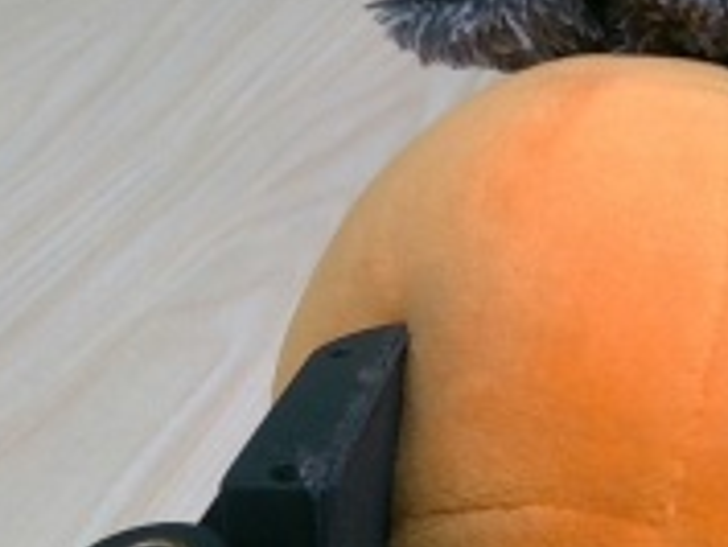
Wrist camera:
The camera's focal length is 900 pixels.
> how about pixel (491, 22), is it farther than 30 centimeters from the camera
No.
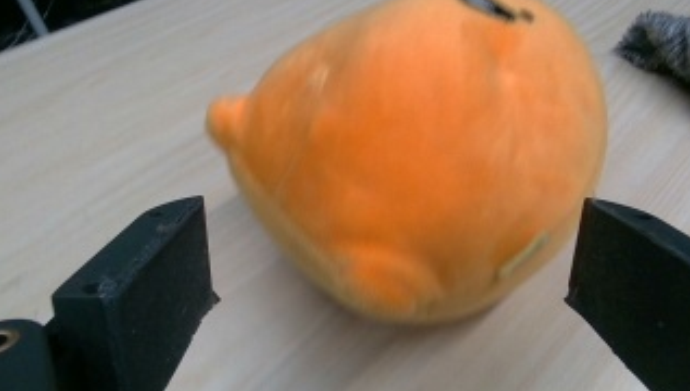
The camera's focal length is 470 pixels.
> how about pixel (228, 57), is it farther than 20 centimeters from the camera
Yes.
